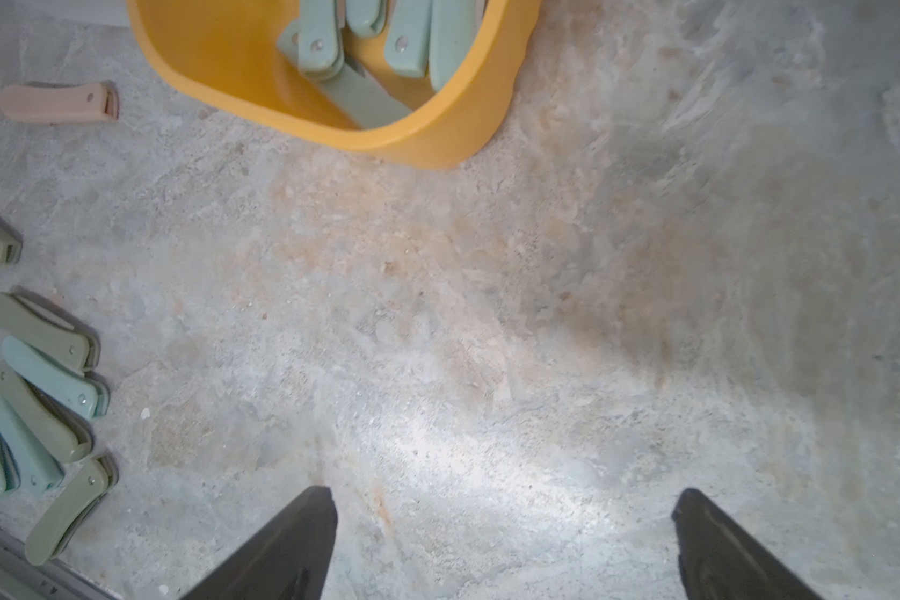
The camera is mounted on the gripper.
Find the gripper displacement, left-right and up-down in the camera view, that aligns it with the yellow box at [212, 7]. Left by 13.8 centimetres, up by 12.5 centimetres.
Along the approach direction, how far must the gripper still advance to reach the yellow box? 14.7 centimetres.
